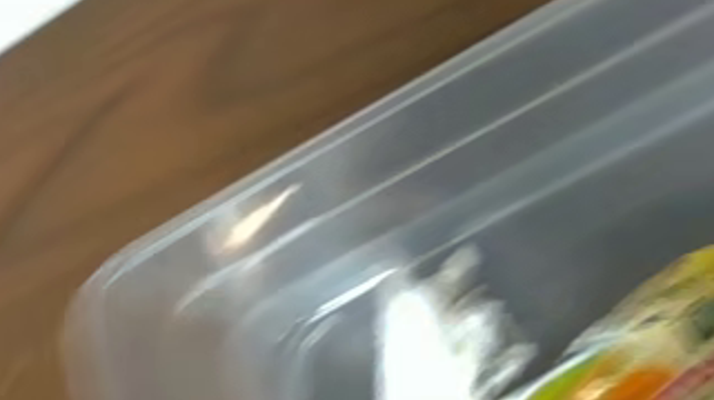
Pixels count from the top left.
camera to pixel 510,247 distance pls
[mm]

265 millimeters.

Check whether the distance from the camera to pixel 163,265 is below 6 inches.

No.

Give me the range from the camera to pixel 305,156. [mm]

307 millimeters.

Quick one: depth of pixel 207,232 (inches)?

12 inches.

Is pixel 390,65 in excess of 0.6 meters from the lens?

No.

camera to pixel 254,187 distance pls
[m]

0.31 meters.

